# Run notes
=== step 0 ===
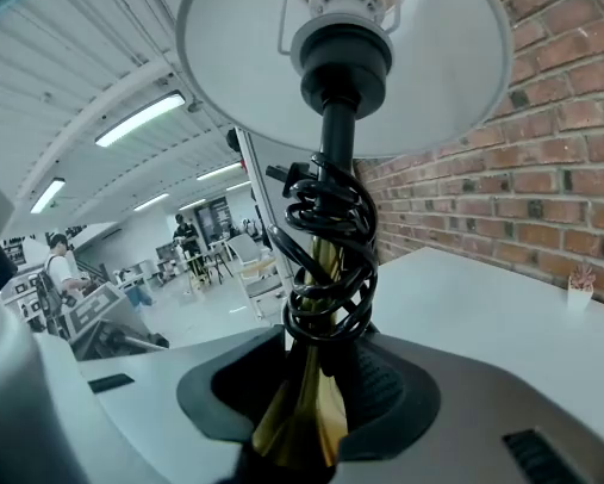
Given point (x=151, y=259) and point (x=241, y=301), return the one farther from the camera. Point (x=151, y=259)
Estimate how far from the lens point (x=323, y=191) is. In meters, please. Approximately 0.09 meters
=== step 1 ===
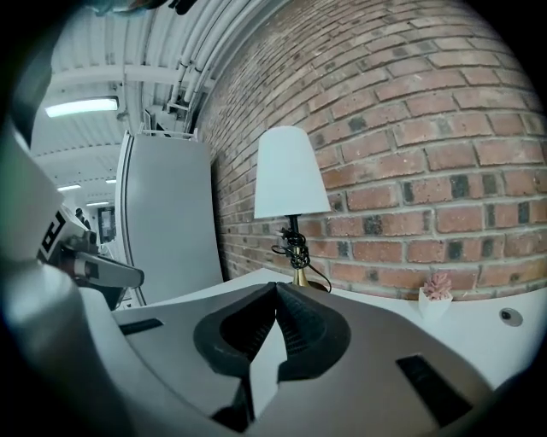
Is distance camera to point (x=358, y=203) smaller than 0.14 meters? No
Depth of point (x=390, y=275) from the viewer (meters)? Approximately 0.21 meters
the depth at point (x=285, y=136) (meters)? Approximately 0.21 meters
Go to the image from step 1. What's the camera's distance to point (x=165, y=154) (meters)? Approximately 0.57 meters
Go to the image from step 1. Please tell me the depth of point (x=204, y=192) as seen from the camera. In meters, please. Approximately 0.74 meters
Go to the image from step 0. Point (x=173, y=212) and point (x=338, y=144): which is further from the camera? Point (x=173, y=212)
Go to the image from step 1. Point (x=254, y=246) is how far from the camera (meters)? Approximately 0.58 meters
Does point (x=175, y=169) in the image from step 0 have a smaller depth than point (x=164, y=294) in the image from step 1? No
